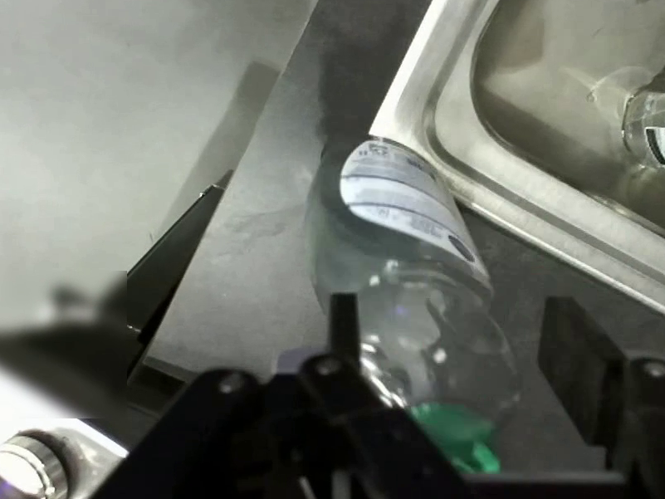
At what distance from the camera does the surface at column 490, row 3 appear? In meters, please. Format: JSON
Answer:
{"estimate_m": 0.342}
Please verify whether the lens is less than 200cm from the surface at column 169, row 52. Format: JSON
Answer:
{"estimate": true}
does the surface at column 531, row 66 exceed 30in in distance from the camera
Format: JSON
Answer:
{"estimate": false}
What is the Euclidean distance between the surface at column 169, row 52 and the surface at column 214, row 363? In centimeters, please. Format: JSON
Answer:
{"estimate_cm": 94.4}
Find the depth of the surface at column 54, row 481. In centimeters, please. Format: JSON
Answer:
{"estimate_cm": 31.9}
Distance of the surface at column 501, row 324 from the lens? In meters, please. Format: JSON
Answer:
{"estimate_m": 0.395}
